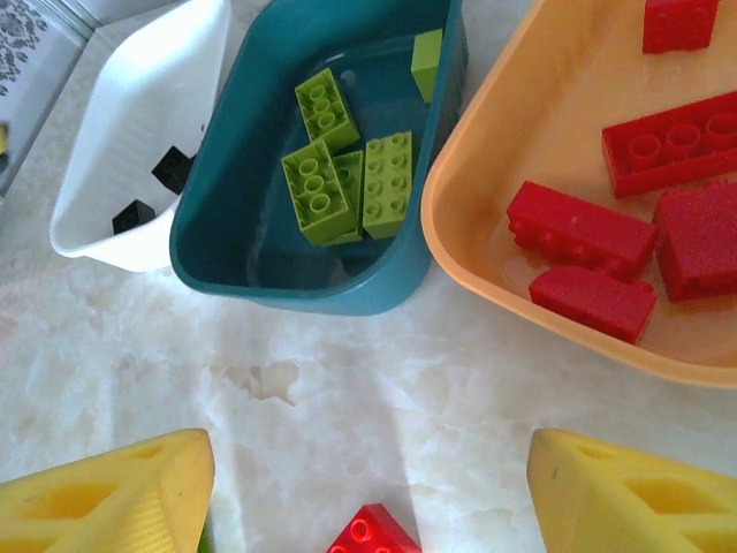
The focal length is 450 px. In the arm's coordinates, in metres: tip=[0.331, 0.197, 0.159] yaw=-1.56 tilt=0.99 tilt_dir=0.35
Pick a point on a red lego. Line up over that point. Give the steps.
Red lego: at (574, 230)
Going straight down, the gripper lands at: (509, 480)
Error right in the image ≈ 0.050 m
Error up in the image ≈ 0.102 m
Image right, in the arm's axes = (cos(yaw), sin(yaw)) = (cos(-1.56), sin(-1.56)) = (0.011, -1.000)
Image up, in the arm's axes = (-sin(yaw), cos(yaw)) = (1.000, 0.011)
Move = error right · image right + error up · image up = 0.050 · (0.011, -1.000) + 0.102 · (1.000, 0.011) = (0.103, -0.049) m
Goal = tip + move = (0.331, 0.197) + (0.103, -0.049) = (0.434, 0.148) m
Length of the move = √(0.103² + (-0.049)²) = 0.114 m
Lined up before the move (within 0.02 m)? 0.114 ≥ 0.02, so no
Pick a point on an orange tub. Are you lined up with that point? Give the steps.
Orange tub: at (571, 75)
Going straight down, the gripper lands at: (509, 480)
Error right in the image ≈ 0.070 m
Error up in the image ≈ 0.217 m
Image right, in the arm's axes = (cos(yaw), sin(yaw)) = (cos(-1.56), sin(-1.56)) = (0.011, -1.000)
Image up, in the arm's axes = (-sin(yaw), cos(yaw)) = (1.000, 0.011)
Move = error right · image right + error up · image up = 0.070 · (0.011, -1.000) + 0.217 · (1.000, 0.011) = (0.218, -0.068) m
Goal = tip + move = (0.331, 0.197) + (0.218, -0.068) = (0.549, 0.129) m
Length of the move = √(0.218² + (-0.068)²) = 0.228 m
Lined up (within 0.02 m)? 0.228 ≥ 0.02, so no
